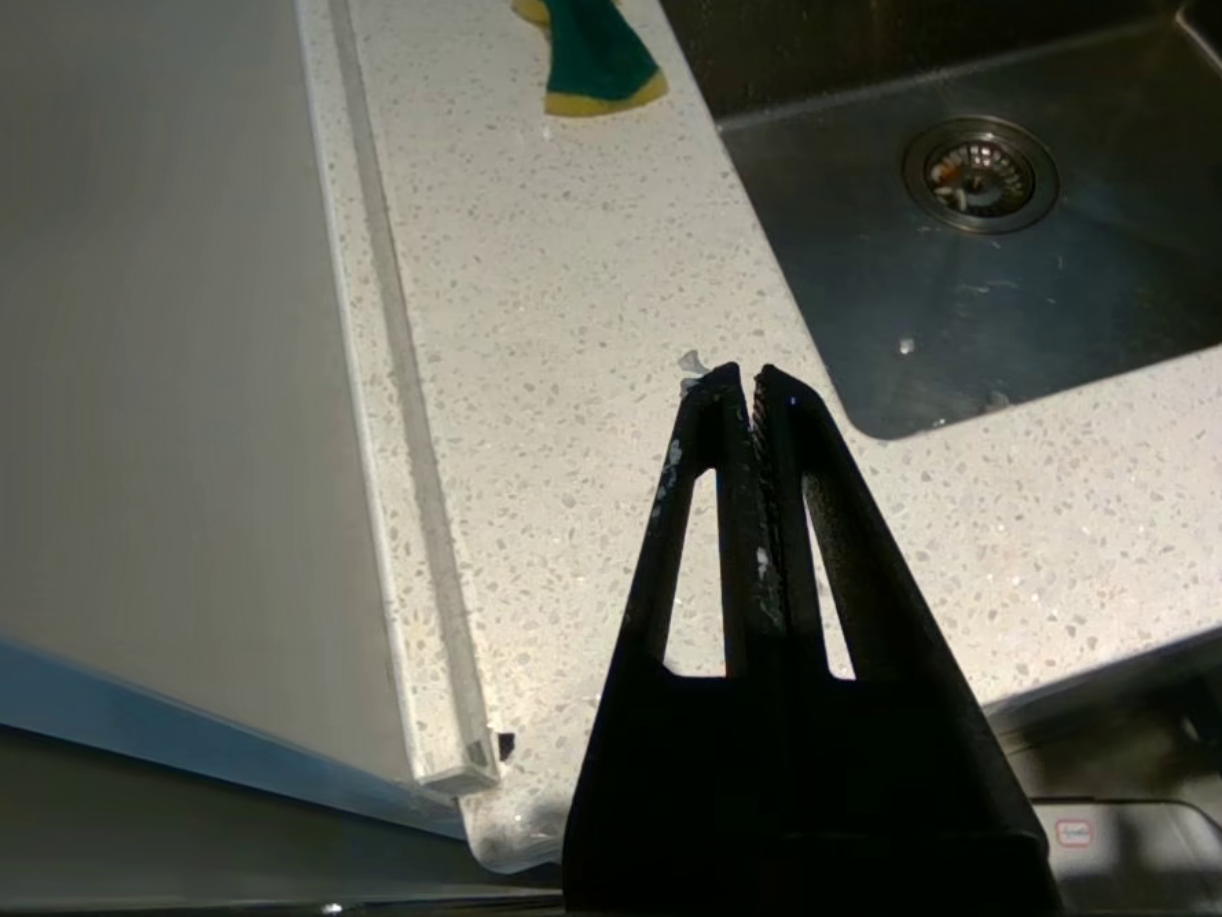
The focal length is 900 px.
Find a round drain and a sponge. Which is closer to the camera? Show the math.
Round drain: pixel (979, 169), depth ≈ 68.4 cm
Sponge: pixel (606, 76), depth ≈ 40.4 cm
Depths: 40.4 < 68.4
Answer: sponge
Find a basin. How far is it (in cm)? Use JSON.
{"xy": [1107, 149], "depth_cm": 68.9}
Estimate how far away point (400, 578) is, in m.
0.273
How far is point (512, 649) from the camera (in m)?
0.278
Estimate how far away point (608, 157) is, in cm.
39.3
